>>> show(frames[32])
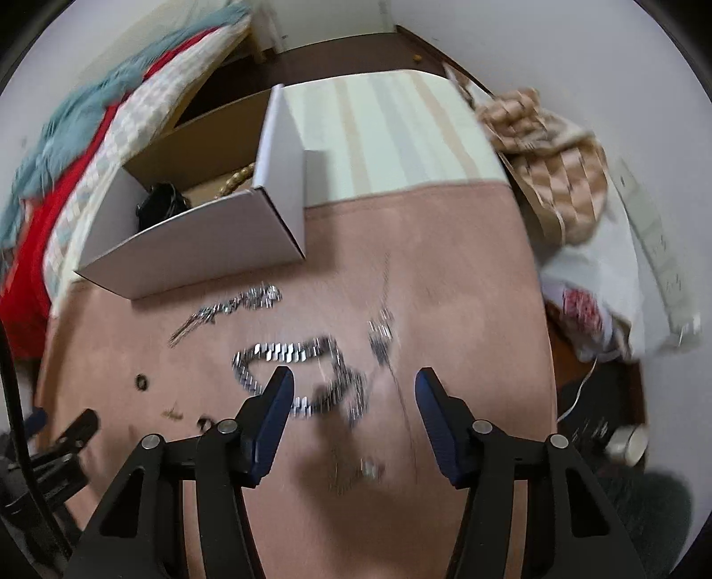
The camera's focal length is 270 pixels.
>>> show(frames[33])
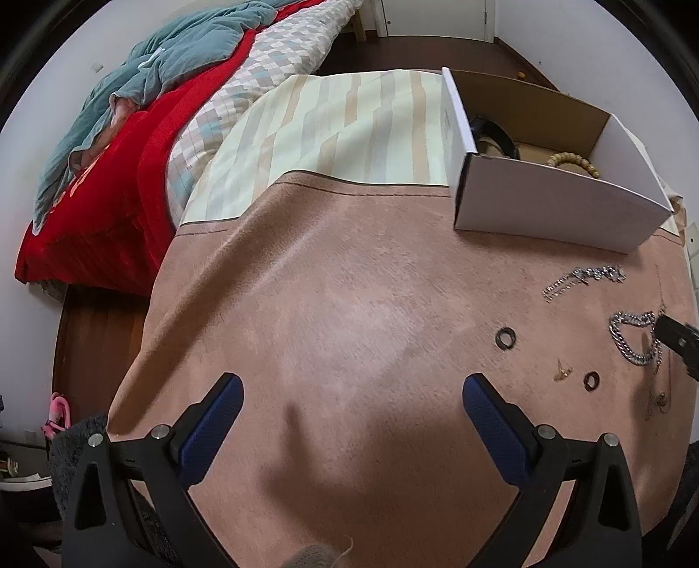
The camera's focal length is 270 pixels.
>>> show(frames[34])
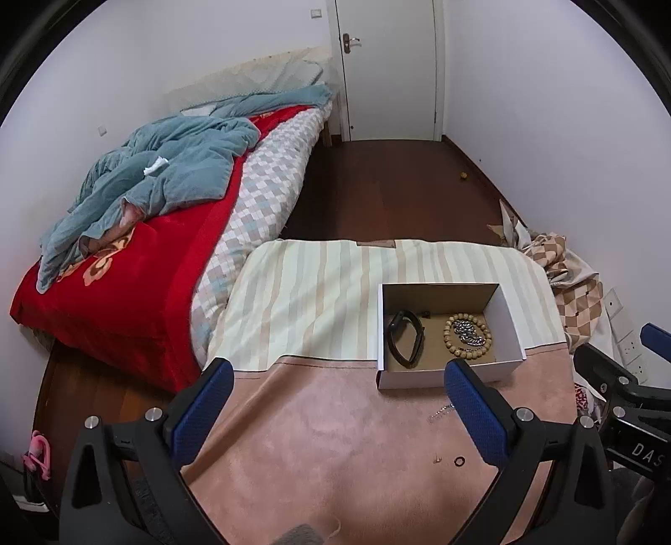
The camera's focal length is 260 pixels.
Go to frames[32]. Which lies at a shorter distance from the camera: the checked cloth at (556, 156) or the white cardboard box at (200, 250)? white cardboard box
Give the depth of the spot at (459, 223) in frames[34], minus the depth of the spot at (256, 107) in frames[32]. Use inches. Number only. 41
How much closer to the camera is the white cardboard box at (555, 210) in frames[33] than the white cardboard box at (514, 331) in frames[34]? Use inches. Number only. 5
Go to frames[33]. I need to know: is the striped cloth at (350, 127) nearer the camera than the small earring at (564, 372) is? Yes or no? No.
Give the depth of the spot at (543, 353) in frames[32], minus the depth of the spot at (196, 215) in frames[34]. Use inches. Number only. -16
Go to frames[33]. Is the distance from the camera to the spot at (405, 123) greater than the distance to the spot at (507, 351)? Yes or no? Yes.
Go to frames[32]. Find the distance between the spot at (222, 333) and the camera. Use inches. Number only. 6
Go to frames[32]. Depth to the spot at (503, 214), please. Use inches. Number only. 7
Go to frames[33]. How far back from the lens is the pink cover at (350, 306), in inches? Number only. 6
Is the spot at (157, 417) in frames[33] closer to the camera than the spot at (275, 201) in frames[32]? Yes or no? No.
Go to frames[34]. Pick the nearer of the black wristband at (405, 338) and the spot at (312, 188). black wristband at (405, 338)
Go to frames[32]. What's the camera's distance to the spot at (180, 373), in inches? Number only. 6
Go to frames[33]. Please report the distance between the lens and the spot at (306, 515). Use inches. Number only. 5
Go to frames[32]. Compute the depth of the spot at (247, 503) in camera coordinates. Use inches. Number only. 5
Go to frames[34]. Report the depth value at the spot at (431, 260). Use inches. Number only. 17
